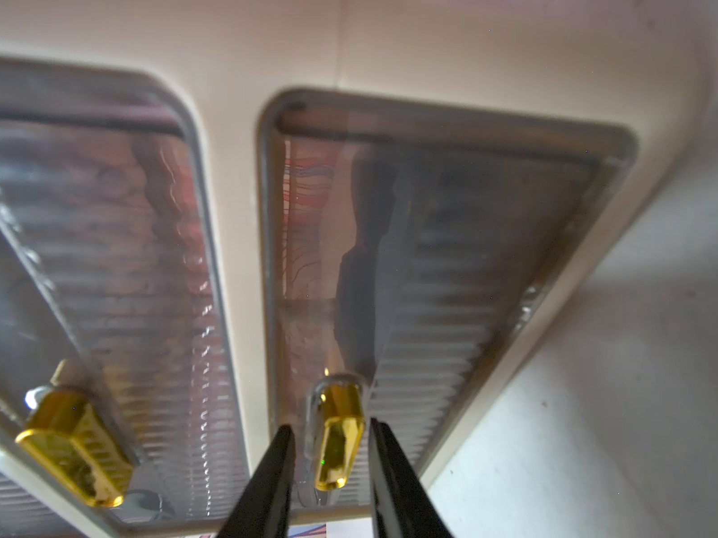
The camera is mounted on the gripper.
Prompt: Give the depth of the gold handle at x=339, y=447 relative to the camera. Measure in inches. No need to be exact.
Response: roughly 4 inches

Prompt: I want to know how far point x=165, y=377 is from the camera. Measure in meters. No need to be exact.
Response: roughly 0.08 meters

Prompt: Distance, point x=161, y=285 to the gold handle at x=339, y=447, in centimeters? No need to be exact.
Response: roughly 7 centimeters

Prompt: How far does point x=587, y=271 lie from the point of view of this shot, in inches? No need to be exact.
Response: roughly 3 inches

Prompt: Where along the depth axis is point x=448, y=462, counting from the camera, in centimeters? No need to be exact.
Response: roughly 14 centimeters

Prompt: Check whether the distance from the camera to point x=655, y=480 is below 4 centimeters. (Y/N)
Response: N

